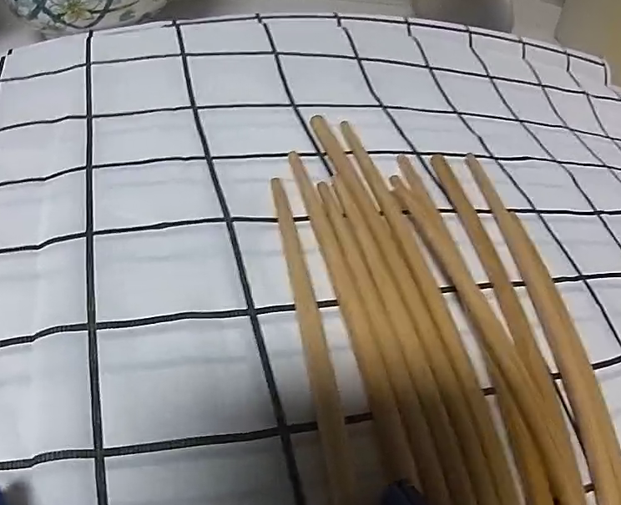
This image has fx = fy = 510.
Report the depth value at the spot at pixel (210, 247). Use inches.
Somewhere near 6.5 inches.
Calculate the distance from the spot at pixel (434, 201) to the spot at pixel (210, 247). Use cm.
Around 9.6 centimeters.
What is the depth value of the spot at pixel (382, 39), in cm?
Close to 28.9 centimeters.
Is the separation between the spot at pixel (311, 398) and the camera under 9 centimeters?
no
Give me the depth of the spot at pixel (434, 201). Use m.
That's 0.208 meters.
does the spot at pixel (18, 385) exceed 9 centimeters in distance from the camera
yes
